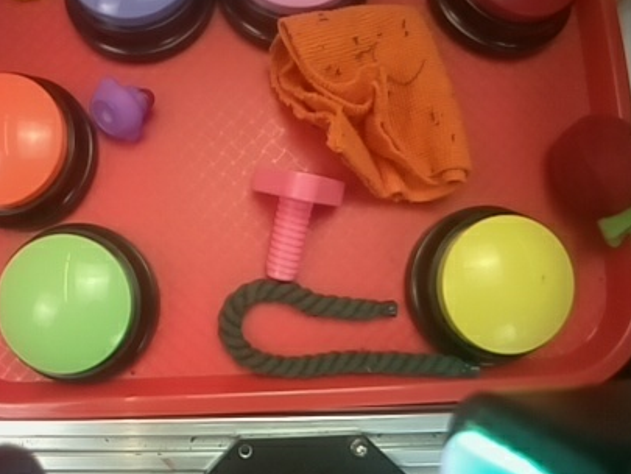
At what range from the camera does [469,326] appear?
0.269 meters

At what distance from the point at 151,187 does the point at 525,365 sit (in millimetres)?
238

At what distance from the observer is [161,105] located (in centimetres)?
30.0

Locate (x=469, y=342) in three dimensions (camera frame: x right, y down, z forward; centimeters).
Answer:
(8.0, 5.4, 27.1)

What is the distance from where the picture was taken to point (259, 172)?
10.89 inches

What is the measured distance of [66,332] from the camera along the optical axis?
0.240m

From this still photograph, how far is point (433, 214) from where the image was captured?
30.8cm

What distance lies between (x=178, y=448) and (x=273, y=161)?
0.560 ft

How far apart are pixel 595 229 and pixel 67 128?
30.8 cm

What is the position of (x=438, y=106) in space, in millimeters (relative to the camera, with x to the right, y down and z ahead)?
(64, -68, 284)

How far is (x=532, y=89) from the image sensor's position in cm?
32.9

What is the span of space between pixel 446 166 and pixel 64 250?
20.0cm

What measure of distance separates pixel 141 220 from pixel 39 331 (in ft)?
0.275

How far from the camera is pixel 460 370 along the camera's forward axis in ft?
0.936

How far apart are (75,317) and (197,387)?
76 millimetres

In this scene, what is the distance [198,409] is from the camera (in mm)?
267

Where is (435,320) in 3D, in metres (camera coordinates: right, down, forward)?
(0.064, 0.044, 0.279)

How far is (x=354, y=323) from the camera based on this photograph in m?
0.291
